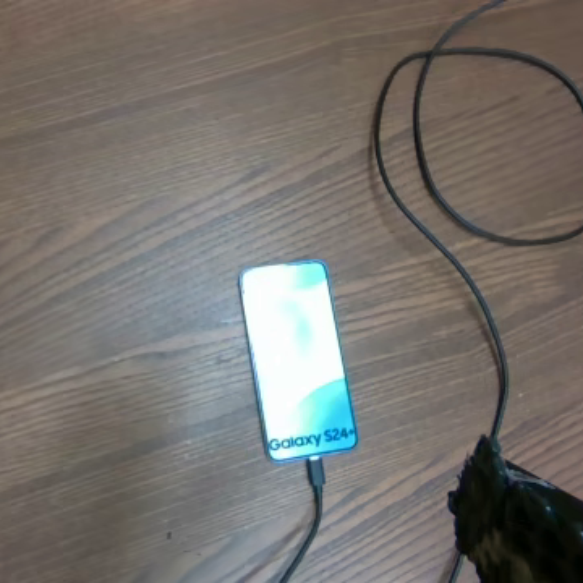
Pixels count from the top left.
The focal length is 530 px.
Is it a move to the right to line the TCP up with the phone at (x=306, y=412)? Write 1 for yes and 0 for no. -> 1
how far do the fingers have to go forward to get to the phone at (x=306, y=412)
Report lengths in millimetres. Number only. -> 270
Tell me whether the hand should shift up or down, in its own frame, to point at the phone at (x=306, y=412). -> down
